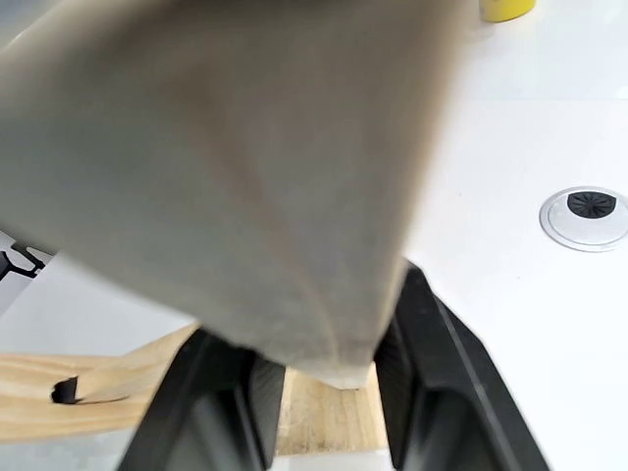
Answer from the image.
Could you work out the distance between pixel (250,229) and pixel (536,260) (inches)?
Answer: About 8.6 in.
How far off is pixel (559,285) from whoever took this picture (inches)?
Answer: About 7.3 in.
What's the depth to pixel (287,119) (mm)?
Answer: About 39 mm.
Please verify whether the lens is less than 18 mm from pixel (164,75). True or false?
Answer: False.
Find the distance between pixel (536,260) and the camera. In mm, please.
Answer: About 197 mm.
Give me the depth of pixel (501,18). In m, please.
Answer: About 0.330 m.
